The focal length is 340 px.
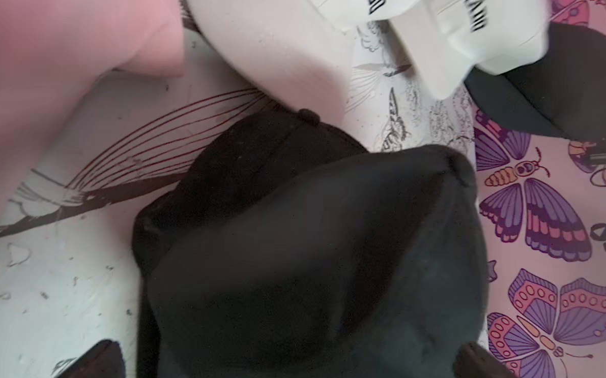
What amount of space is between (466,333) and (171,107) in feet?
0.536

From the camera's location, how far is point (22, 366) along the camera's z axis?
0.123 meters

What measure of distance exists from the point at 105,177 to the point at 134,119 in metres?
0.029

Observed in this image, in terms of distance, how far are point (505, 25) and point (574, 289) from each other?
0.470m

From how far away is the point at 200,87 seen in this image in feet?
0.609

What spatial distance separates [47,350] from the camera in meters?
0.129

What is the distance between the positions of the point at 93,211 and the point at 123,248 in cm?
2.0

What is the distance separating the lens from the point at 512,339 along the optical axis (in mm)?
654

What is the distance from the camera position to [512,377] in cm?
8.5

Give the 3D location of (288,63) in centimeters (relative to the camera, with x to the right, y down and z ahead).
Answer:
(-1.0, -7.5, 21.3)

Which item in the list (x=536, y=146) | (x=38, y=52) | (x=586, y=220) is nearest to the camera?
(x=38, y=52)

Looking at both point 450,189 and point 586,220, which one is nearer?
point 450,189

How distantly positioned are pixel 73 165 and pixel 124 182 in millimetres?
21

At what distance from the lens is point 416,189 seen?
141mm

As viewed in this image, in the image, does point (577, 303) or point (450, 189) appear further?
point (577, 303)

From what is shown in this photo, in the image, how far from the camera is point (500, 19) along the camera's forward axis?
1.133ft

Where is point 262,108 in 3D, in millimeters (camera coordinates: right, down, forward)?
(-28, -51, 225)

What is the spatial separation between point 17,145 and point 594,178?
74.4cm

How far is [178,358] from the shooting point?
13.5cm

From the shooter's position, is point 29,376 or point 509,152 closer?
point 29,376

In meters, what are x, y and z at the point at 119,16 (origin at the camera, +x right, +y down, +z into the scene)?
(-0.064, -0.057, 0.114)

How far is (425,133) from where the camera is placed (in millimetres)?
442

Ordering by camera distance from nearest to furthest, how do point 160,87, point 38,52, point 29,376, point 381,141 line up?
point 38,52
point 29,376
point 160,87
point 381,141
